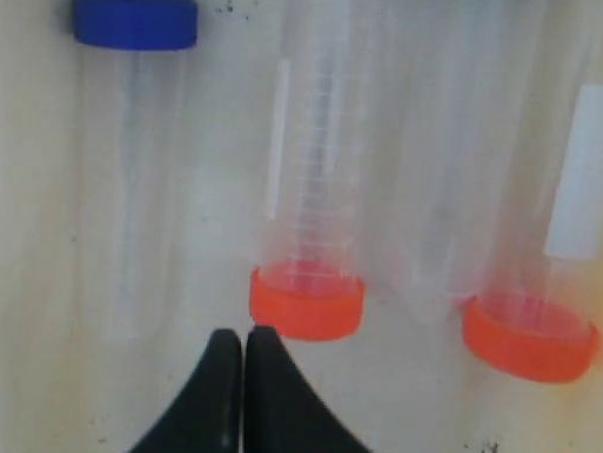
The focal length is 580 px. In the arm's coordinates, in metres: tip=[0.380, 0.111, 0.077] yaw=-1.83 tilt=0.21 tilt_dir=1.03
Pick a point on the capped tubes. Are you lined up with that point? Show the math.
Capped tubes: pixel (312, 194)
Spot straight below the gripper: (285, 256)
Offset right in the picture ≈ 0.007 m
Offset up in the picture ≈ 0.018 m
Picture right, in the arm's axes = (cos(yaw), sin(yaw)) = (cos(-1.83), sin(-1.83)) = (-0.256, -0.967)
Picture up, in the arm's axes = (-sin(yaw), cos(yaw)) = (0.967, -0.256)
Move = offset right * picture right + offset up * picture up = 0.007 * (-0.256, -0.967) + 0.018 * (0.967, -0.256) = (0.016, -0.011) m
Goal = tip + move = (0.380, 0.111) + (0.016, -0.011) = (0.396, 0.100) m
Length of the move = sqrt(0.016^2 + (-0.011)^2) = 0.019 m
Lined up (within 0.02 m)? 0.019 < 0.02, so yes
